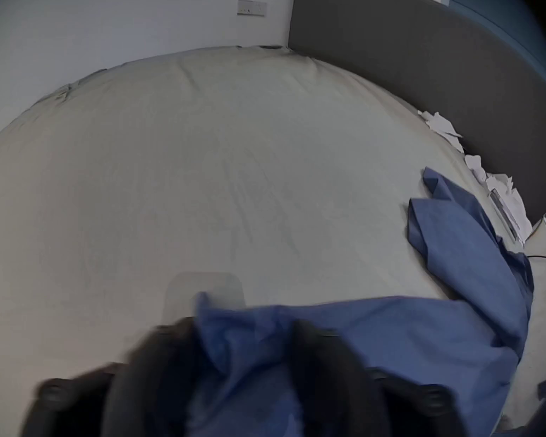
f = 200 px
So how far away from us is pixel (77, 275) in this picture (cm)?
9.4 centimetres.
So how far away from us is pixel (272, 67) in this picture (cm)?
49.3 centimetres.
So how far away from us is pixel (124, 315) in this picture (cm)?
9.0 centimetres.
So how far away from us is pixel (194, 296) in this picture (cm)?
10.9 centimetres.
